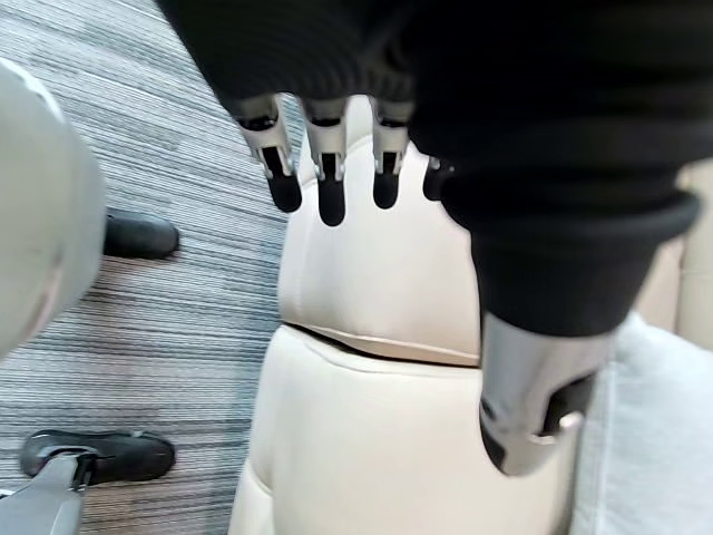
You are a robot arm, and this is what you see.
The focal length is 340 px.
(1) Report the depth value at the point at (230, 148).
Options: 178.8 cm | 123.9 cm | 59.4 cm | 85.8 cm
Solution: 59.4 cm
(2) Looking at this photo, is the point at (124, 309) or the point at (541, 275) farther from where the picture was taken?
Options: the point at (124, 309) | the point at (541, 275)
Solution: the point at (124, 309)
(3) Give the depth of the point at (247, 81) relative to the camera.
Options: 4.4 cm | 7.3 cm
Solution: 7.3 cm
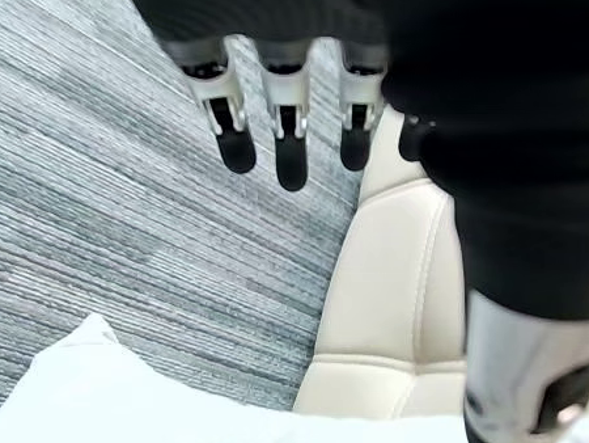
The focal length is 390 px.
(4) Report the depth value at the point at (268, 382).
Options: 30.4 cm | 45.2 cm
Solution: 45.2 cm
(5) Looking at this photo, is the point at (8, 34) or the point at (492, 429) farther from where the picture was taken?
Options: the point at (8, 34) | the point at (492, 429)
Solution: the point at (8, 34)
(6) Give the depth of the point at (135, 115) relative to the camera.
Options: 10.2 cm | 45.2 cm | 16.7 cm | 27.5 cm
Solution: 45.2 cm
